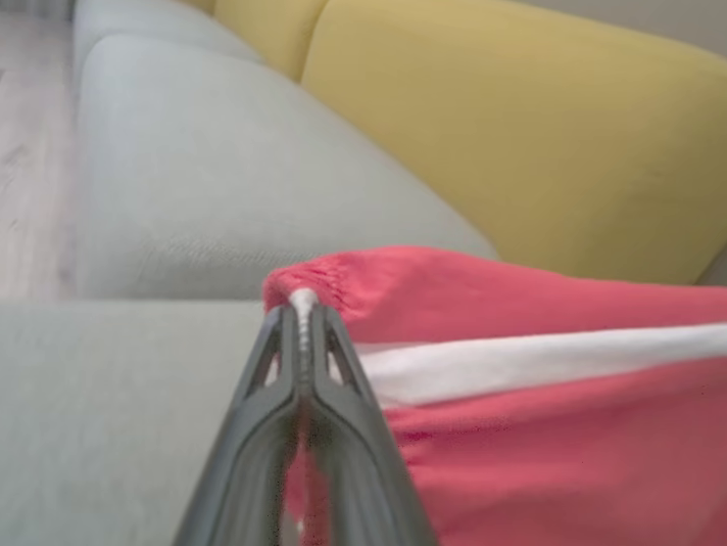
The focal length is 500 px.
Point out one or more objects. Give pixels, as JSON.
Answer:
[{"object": "garment", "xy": [617, 463]}]

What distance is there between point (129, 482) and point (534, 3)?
4.445 feet

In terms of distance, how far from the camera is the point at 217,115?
0.805 metres

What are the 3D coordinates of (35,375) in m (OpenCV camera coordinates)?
(-0.175, 0.055, 0.245)

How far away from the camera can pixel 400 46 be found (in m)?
1.129

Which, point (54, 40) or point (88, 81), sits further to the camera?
point (54, 40)

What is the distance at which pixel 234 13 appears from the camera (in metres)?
2.105

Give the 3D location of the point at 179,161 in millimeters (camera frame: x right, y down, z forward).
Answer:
(-236, -144, 619)

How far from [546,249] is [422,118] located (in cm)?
40.8

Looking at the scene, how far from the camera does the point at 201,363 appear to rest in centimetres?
29.8

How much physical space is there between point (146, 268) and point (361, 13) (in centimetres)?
104.9

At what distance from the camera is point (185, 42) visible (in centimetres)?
138.0

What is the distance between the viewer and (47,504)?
0.189 metres

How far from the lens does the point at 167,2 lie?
79.36 inches

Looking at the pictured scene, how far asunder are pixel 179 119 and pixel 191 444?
24.70 inches

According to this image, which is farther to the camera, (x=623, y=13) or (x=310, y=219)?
(x=623, y=13)

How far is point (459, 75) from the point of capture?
0.964 m

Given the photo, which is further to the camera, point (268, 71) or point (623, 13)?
point (268, 71)
